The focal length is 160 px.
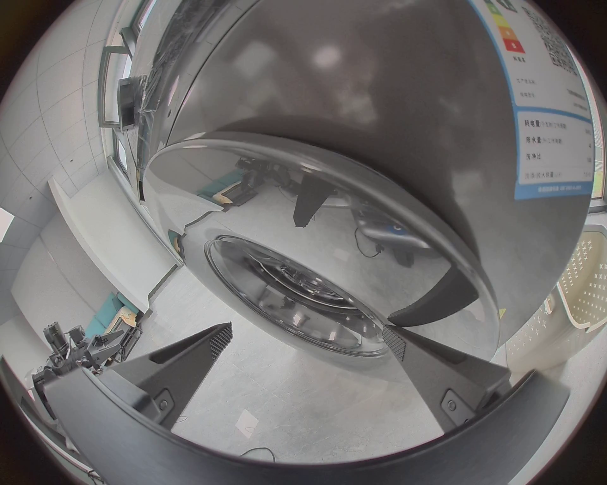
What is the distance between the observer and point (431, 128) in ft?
0.129

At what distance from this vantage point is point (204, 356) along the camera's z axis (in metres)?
0.071

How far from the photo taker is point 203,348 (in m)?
0.072

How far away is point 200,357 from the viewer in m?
0.068

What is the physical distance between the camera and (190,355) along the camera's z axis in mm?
61

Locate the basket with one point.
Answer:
[588,285]

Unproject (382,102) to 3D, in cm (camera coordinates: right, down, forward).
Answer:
(2.6, -4.8, 4.2)

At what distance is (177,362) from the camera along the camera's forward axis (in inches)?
2.02

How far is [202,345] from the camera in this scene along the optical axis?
0.071 metres

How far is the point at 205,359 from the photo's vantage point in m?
0.072
